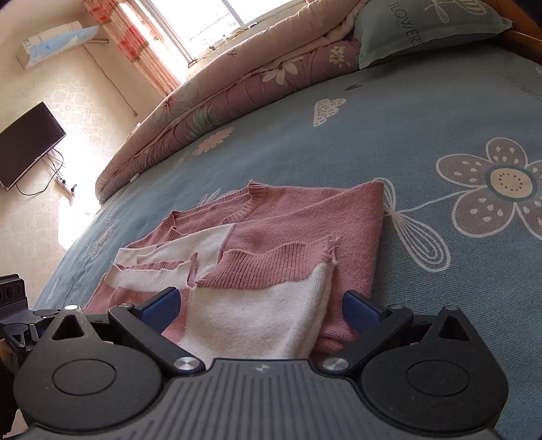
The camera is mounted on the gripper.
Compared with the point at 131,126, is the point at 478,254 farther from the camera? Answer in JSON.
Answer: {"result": false}
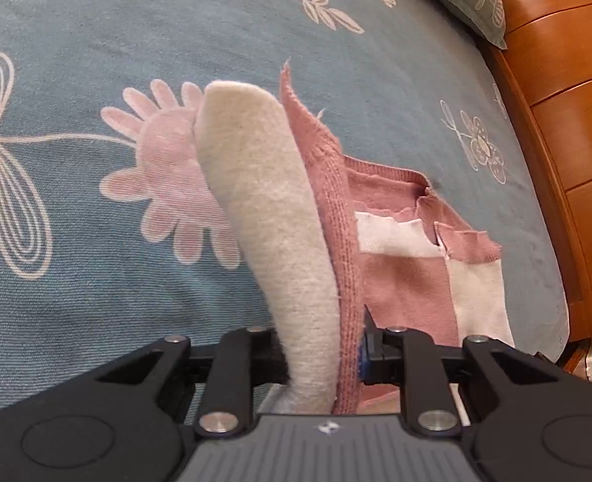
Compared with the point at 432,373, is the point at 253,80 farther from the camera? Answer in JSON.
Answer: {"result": true}
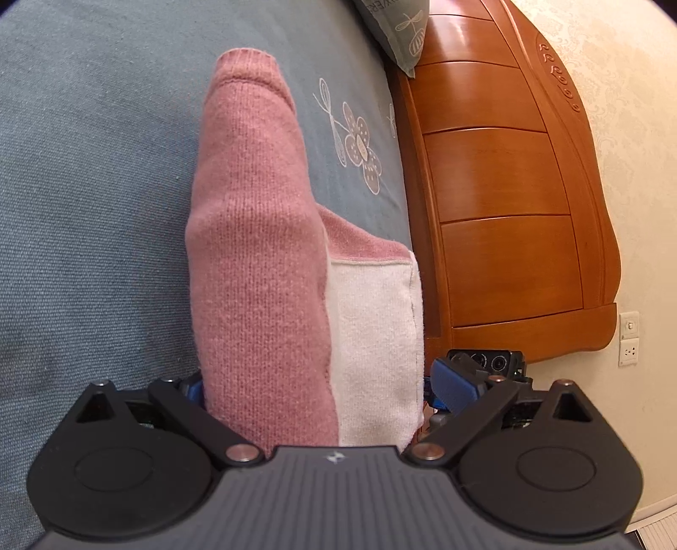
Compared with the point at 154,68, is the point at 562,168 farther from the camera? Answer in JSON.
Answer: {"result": true}
